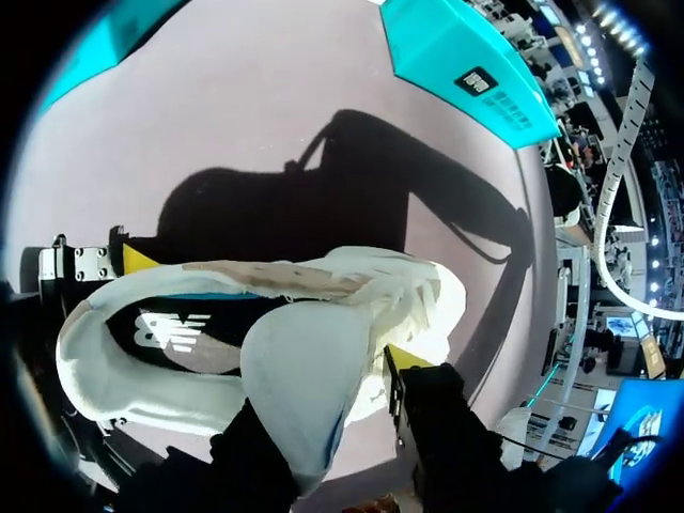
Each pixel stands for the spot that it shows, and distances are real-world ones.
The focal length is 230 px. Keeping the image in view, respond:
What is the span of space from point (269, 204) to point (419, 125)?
21.5 cm

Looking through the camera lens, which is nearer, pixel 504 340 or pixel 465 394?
pixel 465 394

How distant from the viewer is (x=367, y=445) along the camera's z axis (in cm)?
20.1

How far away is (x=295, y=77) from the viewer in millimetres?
174

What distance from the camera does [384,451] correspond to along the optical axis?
0.21 metres

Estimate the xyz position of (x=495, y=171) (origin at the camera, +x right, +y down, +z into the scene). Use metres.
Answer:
(0.250, -0.165, 0.328)

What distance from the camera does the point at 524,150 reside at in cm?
43.3

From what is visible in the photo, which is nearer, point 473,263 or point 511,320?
point 473,263

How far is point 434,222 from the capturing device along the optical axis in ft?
0.81

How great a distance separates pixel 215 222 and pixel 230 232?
0.050ft

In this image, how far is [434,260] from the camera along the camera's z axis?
0.24 metres

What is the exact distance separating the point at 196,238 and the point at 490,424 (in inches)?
23.25

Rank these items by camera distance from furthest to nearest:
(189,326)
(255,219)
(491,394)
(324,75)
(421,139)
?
(491,394), (421,139), (324,75), (255,219), (189,326)

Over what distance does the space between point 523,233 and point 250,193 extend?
47.6 centimetres

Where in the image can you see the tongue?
[300, 374]

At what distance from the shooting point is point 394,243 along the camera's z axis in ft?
0.72

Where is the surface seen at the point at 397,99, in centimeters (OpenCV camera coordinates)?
(5.1, -21.0, 23.2)

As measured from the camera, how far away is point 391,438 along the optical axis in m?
0.22
